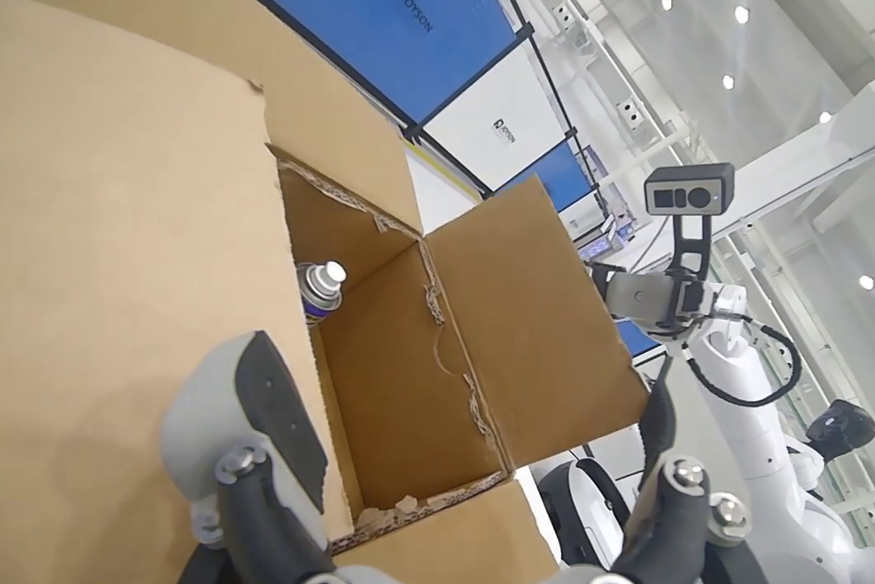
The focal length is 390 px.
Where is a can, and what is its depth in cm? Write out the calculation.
Position in the image: (322, 290)
Edges: (319, 264), (328, 315)
Span in pixels = √((328 − 319)² + (315 − 264)²) = 52 px
True span ≈ 4.2 cm
Depth = focal length × true span ÷ span in pixels = 390 × 4.2 ÷ 52 = 31.5 cm
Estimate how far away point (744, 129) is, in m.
6.740
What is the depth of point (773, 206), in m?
6.134
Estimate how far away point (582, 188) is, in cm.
501.4
